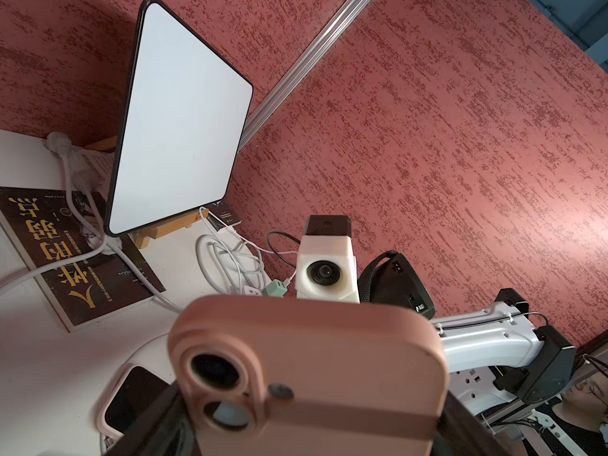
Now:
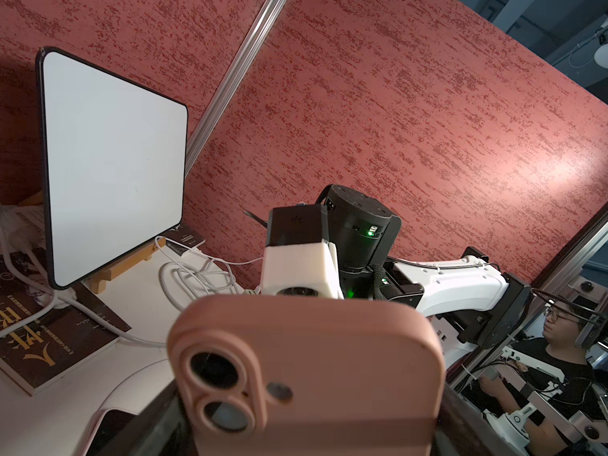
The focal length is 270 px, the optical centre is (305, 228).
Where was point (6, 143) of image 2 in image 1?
[88, 86]
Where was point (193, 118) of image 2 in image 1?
[255, 99]
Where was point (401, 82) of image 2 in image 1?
[475, 104]
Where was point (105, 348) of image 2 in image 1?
[140, 303]
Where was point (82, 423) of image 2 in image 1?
[109, 372]
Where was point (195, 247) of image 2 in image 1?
[231, 226]
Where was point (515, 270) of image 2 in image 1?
[563, 330]
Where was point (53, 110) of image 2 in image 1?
[144, 61]
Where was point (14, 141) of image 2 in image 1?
[95, 86]
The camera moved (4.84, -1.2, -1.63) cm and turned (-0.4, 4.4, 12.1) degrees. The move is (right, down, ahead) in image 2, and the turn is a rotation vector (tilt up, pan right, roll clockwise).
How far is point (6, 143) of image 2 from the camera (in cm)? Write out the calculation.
Same point in image 1: (88, 86)
Lens distortion: small, but non-square pixels can throw off triangulation
Depth by eye ≈ 44.0 cm
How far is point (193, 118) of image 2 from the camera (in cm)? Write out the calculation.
Same point in image 1: (255, 99)
Lens distortion: small, but non-square pixels can throw off triangulation
Depth by eye ≈ 78.6 cm
